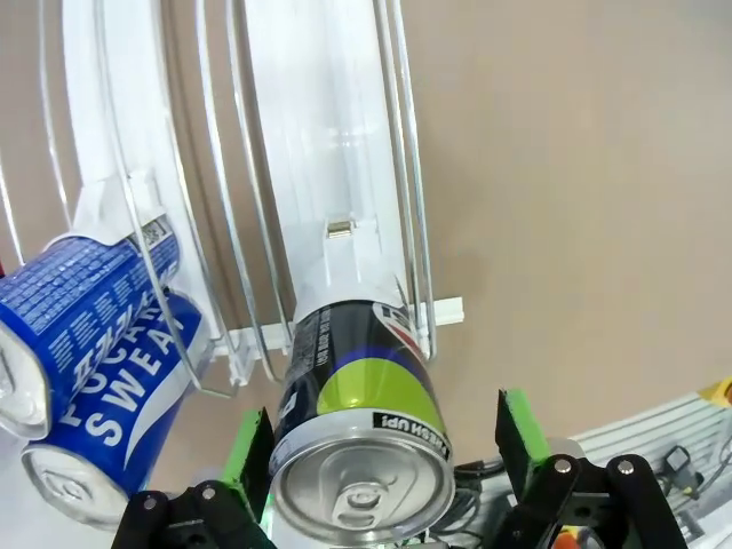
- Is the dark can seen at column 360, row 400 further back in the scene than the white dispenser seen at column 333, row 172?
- Nope
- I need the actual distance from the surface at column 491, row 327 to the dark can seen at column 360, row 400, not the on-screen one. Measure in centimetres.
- 16.9 cm
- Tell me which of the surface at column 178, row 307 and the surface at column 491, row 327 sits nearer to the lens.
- The surface at column 178, row 307
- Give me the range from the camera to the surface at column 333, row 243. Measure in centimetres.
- 19.6 cm
